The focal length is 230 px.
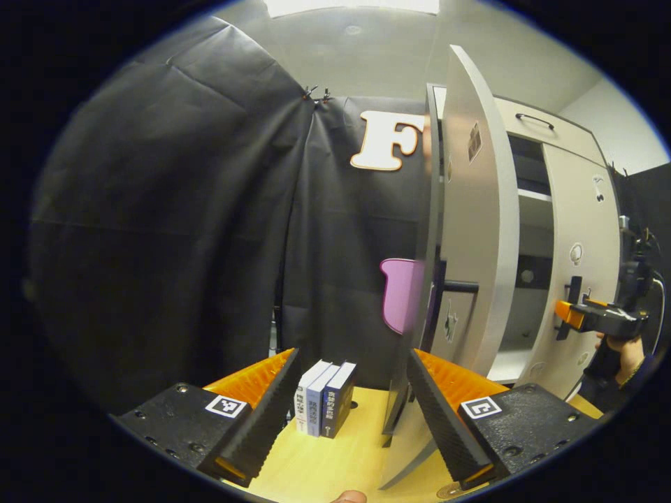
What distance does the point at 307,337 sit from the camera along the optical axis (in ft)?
2.278

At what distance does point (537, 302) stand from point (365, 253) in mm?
591

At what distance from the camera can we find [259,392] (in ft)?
0.269

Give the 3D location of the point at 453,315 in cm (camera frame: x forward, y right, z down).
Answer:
(18.7, 11.4, 7.1)

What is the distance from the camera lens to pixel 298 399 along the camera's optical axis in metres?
0.426

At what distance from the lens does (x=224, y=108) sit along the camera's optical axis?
36.3cm

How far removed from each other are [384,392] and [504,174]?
0.911m

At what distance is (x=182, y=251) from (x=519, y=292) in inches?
34.18

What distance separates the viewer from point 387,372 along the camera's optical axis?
2.154ft

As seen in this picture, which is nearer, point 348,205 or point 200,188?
point 200,188

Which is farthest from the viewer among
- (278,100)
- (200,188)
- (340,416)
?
(278,100)

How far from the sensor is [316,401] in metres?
0.412

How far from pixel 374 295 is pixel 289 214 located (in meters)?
0.390

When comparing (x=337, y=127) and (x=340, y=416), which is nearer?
(x=340, y=416)

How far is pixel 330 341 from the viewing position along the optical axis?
697 millimetres

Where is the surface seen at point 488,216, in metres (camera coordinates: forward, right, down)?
(0.126, 0.104, -0.028)

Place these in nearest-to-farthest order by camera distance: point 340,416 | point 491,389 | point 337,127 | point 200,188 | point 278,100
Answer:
point 491,389
point 200,188
point 340,416
point 278,100
point 337,127

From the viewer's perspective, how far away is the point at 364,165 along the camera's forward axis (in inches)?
26.14

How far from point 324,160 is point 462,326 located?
73.1cm

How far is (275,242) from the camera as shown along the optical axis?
63.5cm

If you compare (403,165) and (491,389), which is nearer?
(491,389)

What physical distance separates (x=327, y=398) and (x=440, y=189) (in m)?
0.552

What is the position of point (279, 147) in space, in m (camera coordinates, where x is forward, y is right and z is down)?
(0.606, -0.177, -0.361)
